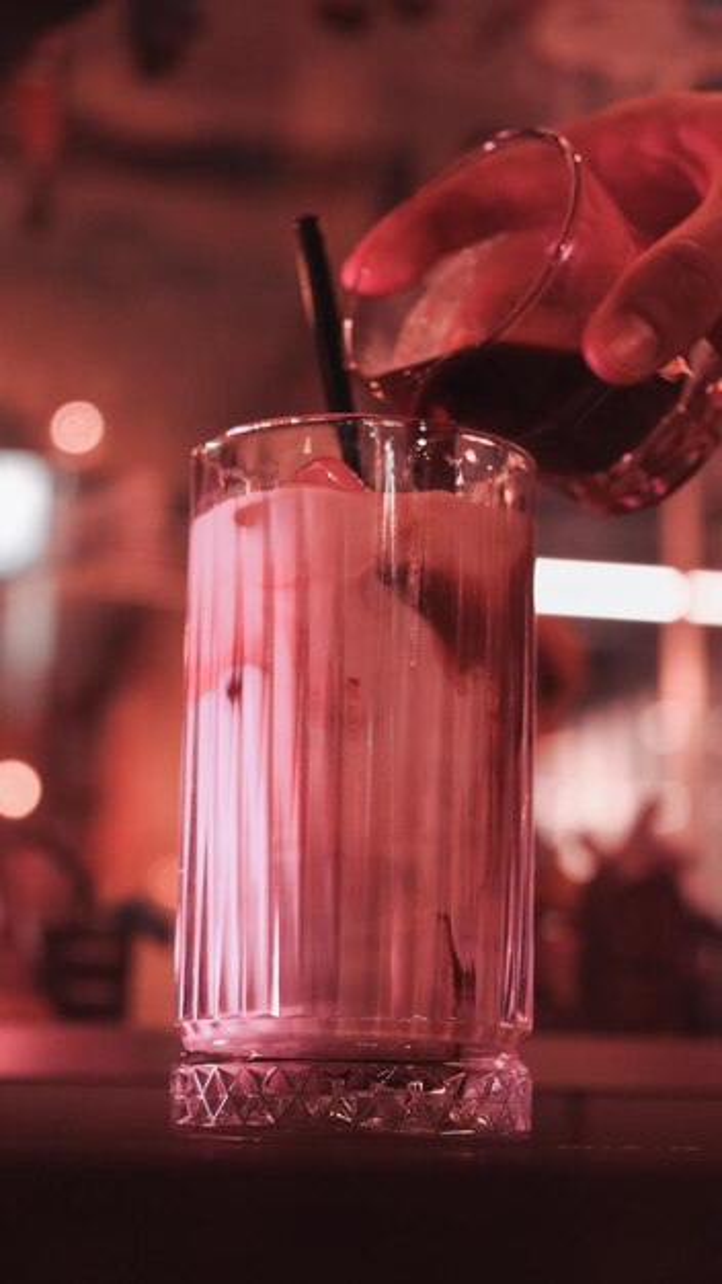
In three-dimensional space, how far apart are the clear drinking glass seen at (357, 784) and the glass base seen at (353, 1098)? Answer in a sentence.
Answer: A string stretched from the clear drinking glass seen at (357, 784) to the glass base seen at (353, 1098) would measure 6.4 centimetres.
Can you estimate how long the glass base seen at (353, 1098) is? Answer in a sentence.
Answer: At full length, the glass base seen at (353, 1098) measures close to 7.0 centimetres.
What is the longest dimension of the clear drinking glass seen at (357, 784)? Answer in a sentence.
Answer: Tip to tip, the clear drinking glass seen at (357, 784) measures about 14.6 centimetres.
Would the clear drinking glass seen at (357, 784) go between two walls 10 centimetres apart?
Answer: yes
